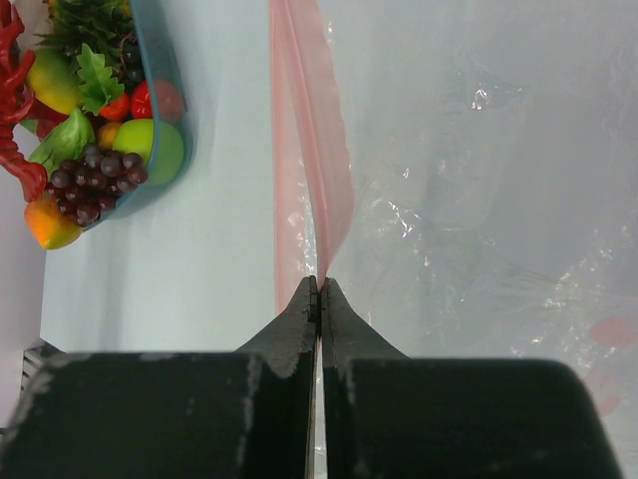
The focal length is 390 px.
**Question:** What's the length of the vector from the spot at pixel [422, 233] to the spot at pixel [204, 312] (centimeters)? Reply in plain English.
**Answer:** The Euclidean distance from the spot at pixel [422, 233] to the spot at pixel [204, 312] measures 29.2 centimeters.

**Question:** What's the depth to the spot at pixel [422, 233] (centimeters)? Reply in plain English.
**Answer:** The distance between the lens and the spot at pixel [422, 233] is 33.7 centimeters.

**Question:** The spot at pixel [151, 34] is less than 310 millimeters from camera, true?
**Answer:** no

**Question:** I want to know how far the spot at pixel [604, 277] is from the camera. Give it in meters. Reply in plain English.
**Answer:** From where the picture was taken, the spot at pixel [604, 277] is about 0.268 meters away.

